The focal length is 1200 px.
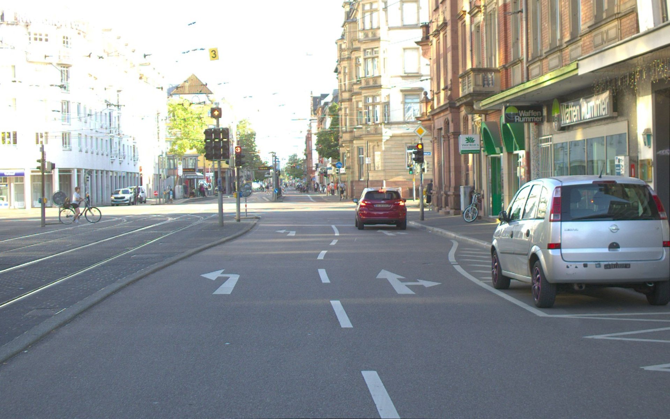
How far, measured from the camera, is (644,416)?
799 cm

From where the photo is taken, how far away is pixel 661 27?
824 inches

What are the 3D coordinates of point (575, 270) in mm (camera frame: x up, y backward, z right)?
(-775, -14284, 2905)

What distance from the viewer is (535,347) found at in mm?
11292

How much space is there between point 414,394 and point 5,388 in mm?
3006

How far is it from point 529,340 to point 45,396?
16.9 feet

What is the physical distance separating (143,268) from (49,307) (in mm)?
6451

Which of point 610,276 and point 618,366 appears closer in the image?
point 618,366

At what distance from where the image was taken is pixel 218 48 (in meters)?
37.0

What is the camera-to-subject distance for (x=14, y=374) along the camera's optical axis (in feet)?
31.0

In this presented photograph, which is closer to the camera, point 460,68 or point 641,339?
point 641,339

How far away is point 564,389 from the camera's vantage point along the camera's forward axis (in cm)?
909

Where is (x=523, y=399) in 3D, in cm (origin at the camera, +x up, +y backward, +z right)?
(-139, -860, 137)

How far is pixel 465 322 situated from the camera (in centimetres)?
1327

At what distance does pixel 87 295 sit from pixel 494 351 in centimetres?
653

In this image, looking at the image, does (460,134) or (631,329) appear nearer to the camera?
(631,329)

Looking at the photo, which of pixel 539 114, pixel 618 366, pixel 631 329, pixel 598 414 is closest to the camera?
pixel 598 414

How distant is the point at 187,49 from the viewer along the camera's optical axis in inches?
1452

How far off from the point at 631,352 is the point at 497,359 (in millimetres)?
1378

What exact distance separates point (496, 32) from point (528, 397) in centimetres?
3571

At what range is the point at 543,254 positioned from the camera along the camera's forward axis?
1502 cm

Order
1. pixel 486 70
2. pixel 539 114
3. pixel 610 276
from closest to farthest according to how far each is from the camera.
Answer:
pixel 610 276, pixel 539 114, pixel 486 70

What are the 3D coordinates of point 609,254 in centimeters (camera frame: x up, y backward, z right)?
(-58, -1429, 331)
